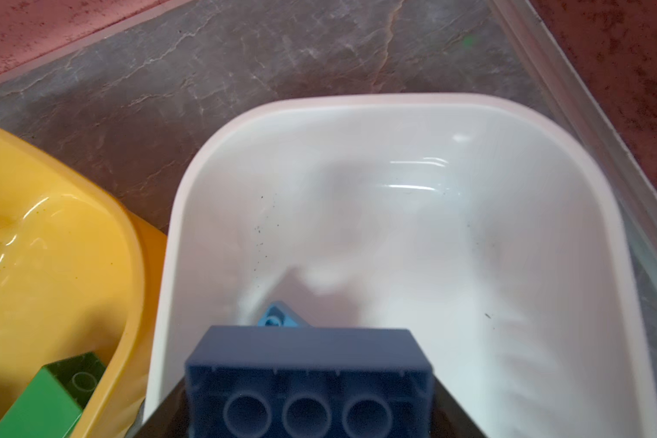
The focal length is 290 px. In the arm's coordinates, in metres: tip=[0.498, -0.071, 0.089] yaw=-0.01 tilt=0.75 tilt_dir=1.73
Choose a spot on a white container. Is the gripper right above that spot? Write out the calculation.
White container: pixel (428, 214)
Going straight down, the gripper lands at: (317, 350)
Gap right in the image ≈ 0.065 m
Gap up in the image ≈ 0.069 m
Image right, in the arm's axes = (cos(yaw), sin(yaw)) = (cos(-0.01), sin(-0.01)) = (1.000, -0.010)
Image up, in the arm's axes = (-sin(yaw), cos(yaw)) = (0.010, 1.000)
Move = gap right · image right + gap up · image up = 0.065 · (1.000, -0.010) + 0.069 · (0.010, 1.000) = (0.066, 0.068) m
Target = tip + move = (0.498, -0.071) + (0.066, 0.068) = (0.564, -0.003) m
Length of the move = √(0.066² + 0.068²) = 0.095 m
Lined up (within 0.02 m)? 0.095 ≥ 0.02, so no
